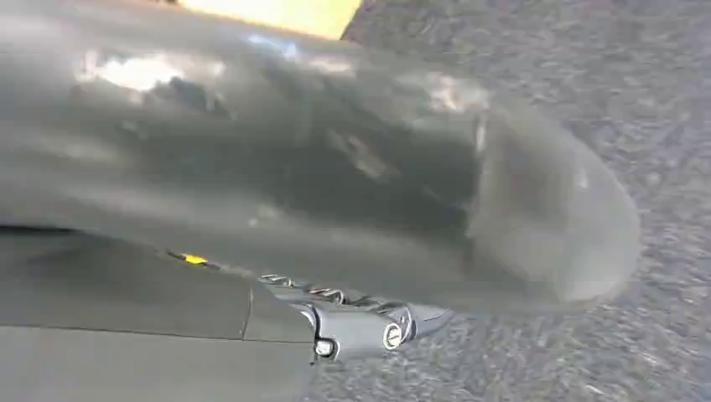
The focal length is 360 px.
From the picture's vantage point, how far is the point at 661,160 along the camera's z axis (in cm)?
84.8

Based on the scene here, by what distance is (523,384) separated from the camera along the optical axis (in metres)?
0.857

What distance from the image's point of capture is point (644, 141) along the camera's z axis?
87.4cm

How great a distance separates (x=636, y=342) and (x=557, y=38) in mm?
805

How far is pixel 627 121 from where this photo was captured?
89.8 cm

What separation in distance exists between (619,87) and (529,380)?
768 mm

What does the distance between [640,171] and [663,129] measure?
0.377 feet

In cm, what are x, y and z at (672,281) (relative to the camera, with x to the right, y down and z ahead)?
(69.9, 17.5, 79.5)

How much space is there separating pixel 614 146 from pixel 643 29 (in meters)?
0.331

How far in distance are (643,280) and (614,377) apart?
226 millimetres

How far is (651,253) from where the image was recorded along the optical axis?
2.685 ft

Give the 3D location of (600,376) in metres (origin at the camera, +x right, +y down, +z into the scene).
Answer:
(0.547, 0.388, 0.803)

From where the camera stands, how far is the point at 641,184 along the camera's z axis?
2.810ft

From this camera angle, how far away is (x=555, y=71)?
3.270ft

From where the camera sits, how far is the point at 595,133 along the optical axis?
919mm

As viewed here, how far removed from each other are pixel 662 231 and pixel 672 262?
71mm

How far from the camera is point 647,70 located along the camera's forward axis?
0.907m

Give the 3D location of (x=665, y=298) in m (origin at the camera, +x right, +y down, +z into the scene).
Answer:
(0.681, 0.211, 0.792)
